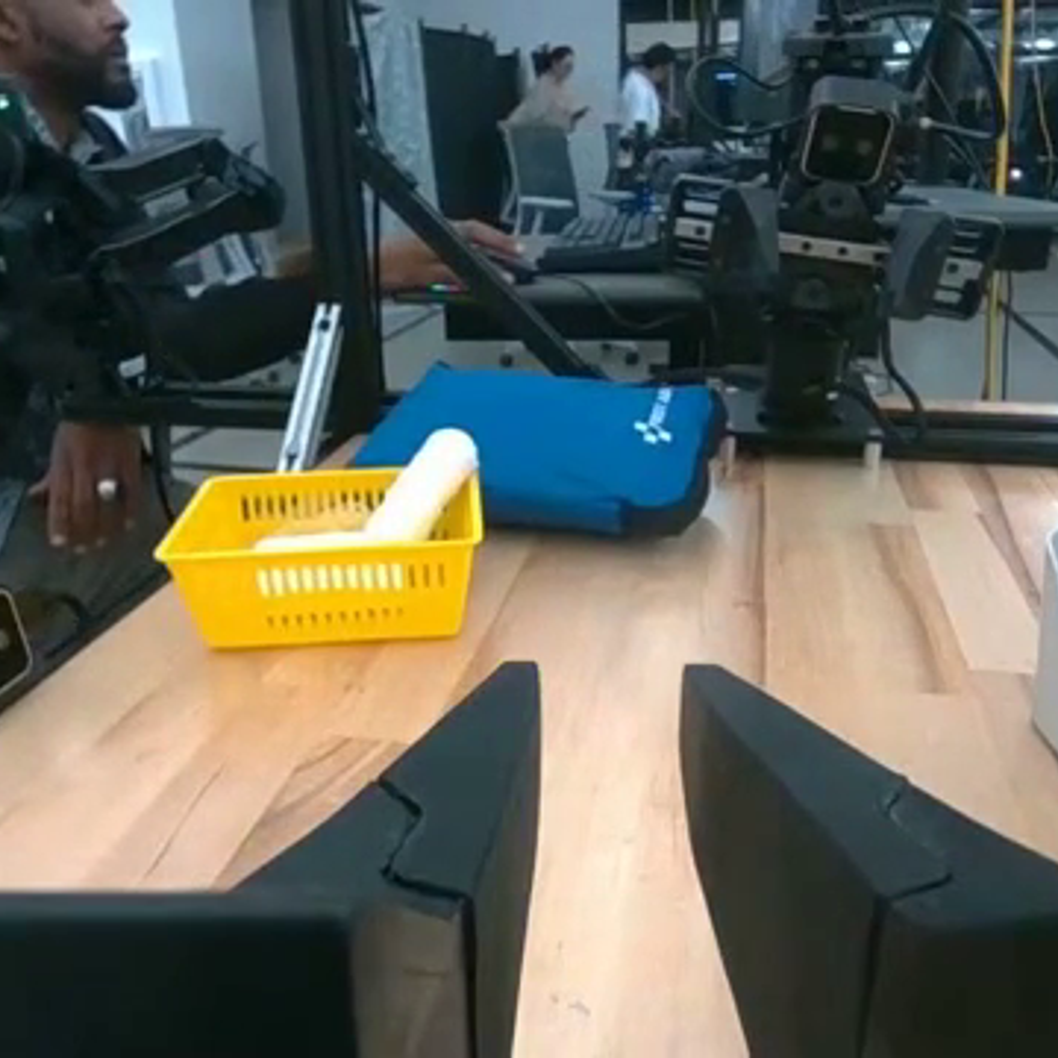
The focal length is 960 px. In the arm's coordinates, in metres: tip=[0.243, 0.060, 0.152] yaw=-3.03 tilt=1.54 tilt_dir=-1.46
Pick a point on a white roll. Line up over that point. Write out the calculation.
White roll: pixel (442, 468)
Where the gripper would land: below the picture
Gap right in the picture ≈ -0.063 m
Gap up in the picture ≈ 0.391 m
Picture right, in the arm's axes = (cos(yaw), sin(yaw)) = (cos(-3.03), sin(-3.03)) = (-0.994, -0.111)
Picture up, in the arm's axes = (-sin(yaw), cos(yaw)) = (0.111, -0.994)
Move = gap right × picture right + gap up × picture up = -0.063 × (-0.994, -0.111) + 0.391 × (0.111, -0.994) = (0.106, -0.382) m
Goal = tip + move = (0.243, 0.060) + (0.106, -0.382) = (0.349, -0.322) m
Length of the move = √(0.106² + (-0.382)²) = 0.396 m
Lined up already (within 0.02 m)? 0.396 ≥ 0.02, so no
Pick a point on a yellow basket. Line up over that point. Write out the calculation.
Yellow basket: pixel (351, 592)
Where the gripper would land: below the picture
Gap right in the picture ≈ -0.102 m
Gap up in the picture ≈ 0.320 m
Picture right, in the arm's axes = (cos(yaw), sin(yaw)) = (cos(-3.03), sin(-3.03)) = (-0.994, -0.111)
Picture up, in the arm's axes = (-sin(yaw), cos(yaw)) = (0.111, -0.994)
Move = gap right × picture right + gap up × picture up = -0.102 × (-0.994, -0.111) + 0.320 × (0.111, -0.994) = (0.137, -0.307) m
Goal = tip + move = (0.243, 0.060) + (0.137, -0.307) = (0.380, -0.247) m
Length of the move = √(0.137² + (-0.307)²) = 0.336 m
Lined up already (within 0.02 m)? 0.336 ≥ 0.02, so no
